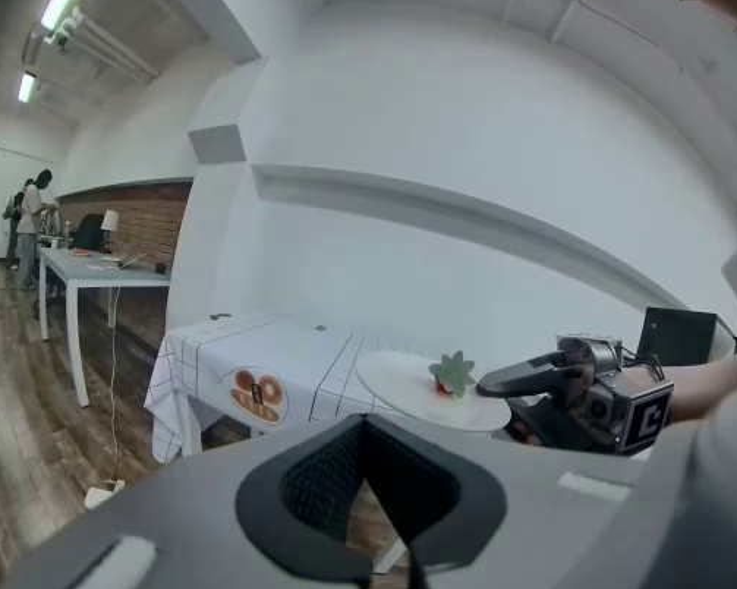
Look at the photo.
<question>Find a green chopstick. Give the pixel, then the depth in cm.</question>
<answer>No green chopstick in view</answer>
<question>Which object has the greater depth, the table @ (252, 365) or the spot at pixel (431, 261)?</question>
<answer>The spot at pixel (431, 261)</answer>
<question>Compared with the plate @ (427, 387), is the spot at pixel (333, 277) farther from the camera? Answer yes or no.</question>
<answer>Yes</answer>
